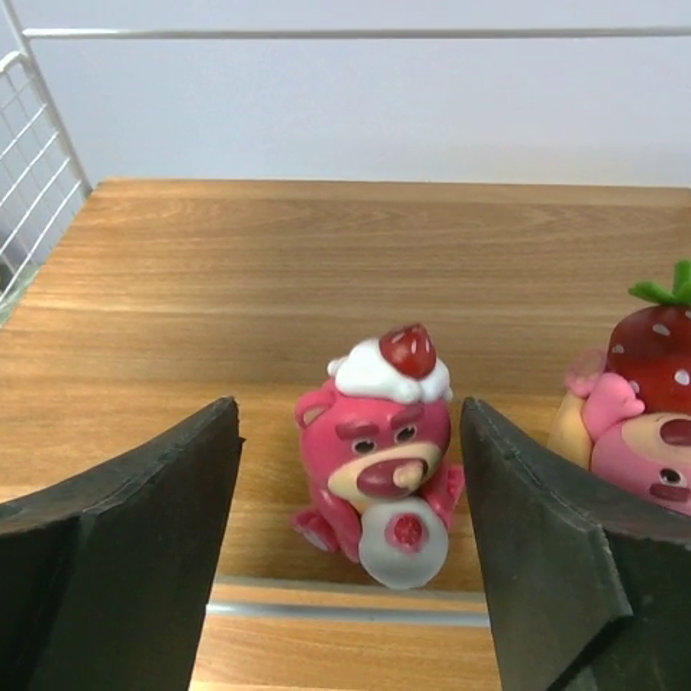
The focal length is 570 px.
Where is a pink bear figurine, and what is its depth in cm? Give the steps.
Pixel: (375, 428)
Edges: (301, 453), (442, 457)
Size in pixels = sqrt((442 - 301)^2 + (457 - 453)^2) = 141 px
Actual size ≈ 3.3 cm
Distance = focal length * actual size / size in pixels = 570 * 3.3 / 141 = 13.3 cm
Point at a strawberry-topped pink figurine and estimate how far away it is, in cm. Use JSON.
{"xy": [655, 411], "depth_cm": 14.4}
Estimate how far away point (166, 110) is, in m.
0.474
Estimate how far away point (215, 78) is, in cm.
45.1
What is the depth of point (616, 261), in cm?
23.2
